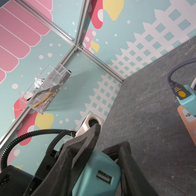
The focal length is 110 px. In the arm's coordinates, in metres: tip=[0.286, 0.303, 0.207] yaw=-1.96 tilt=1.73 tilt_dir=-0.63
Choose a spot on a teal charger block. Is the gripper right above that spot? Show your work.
Teal charger block: pixel (98, 175)
Going straight down, the gripper lands at: (93, 157)
Error right in the picture ≈ 0.000 m
Error up in the picture ≈ -0.014 m
Picture right, in the arm's axes = (cos(yaw), sin(yaw)) = (cos(-1.96), sin(-1.96)) = (-0.379, -0.925)
Picture up, in the arm's axes = (-sin(yaw), cos(yaw)) = (0.925, -0.379)
Move = error right × picture right + error up × picture up = 0.000 × (-0.379, -0.925) + (-0.014) × (0.925, -0.379) = (-0.013, 0.005) m
New position = tip + move = (0.286, 0.303) + (-0.013, 0.005) = (0.273, 0.308) m
Distance to move = √((-0.013)² + 0.005²) = 0.014 m
Lined up (within 0.02 m)? 0.014 < 0.02, so yes
